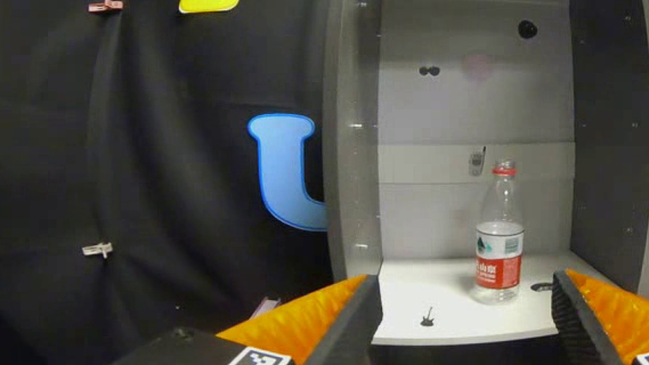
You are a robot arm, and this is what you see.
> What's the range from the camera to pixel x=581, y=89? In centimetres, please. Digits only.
48.9
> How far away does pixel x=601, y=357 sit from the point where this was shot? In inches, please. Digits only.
2.7
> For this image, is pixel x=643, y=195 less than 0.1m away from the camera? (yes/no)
no
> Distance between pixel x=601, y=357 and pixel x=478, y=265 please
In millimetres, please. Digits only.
412
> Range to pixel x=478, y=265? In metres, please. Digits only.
0.453
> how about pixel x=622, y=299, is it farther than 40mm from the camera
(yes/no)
yes
